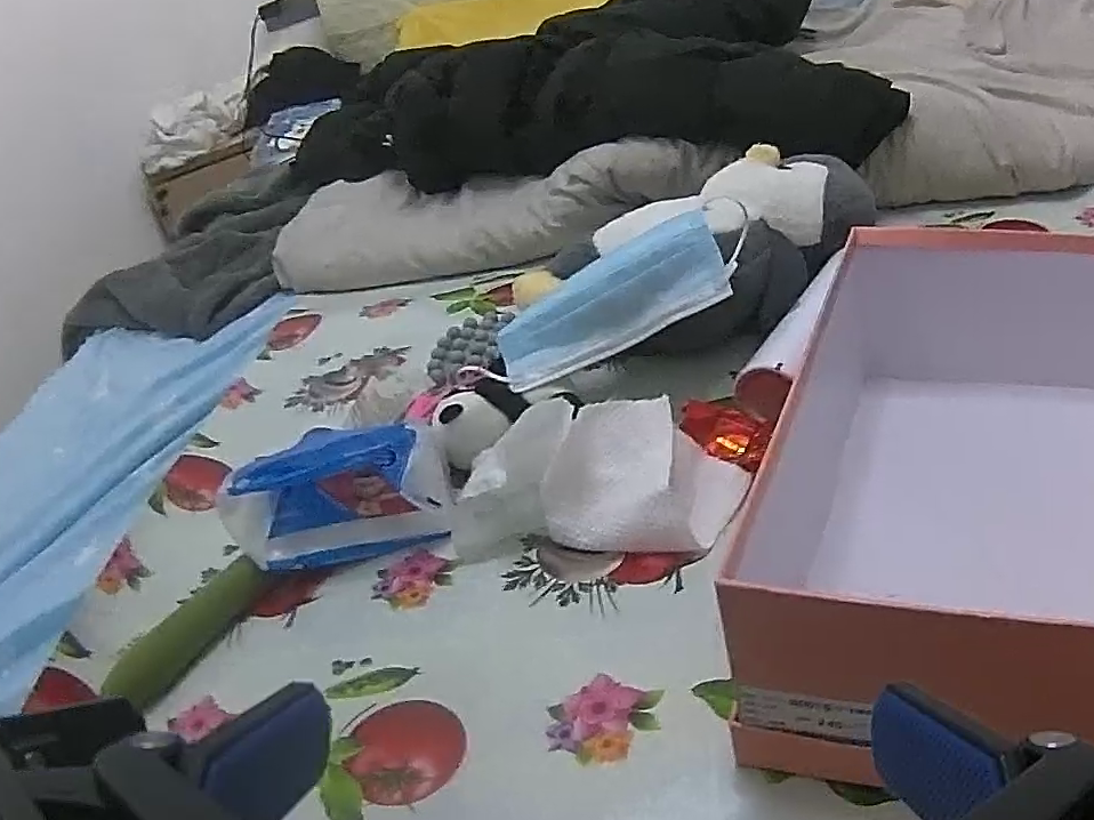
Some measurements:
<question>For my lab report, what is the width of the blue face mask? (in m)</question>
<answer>0.066 meters</answer>
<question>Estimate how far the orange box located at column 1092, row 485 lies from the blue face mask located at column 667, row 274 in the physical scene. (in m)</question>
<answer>0.310 meters</answer>
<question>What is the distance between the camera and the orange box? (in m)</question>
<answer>0.460 meters</answer>
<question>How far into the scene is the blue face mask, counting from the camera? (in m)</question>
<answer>0.560 meters</answer>
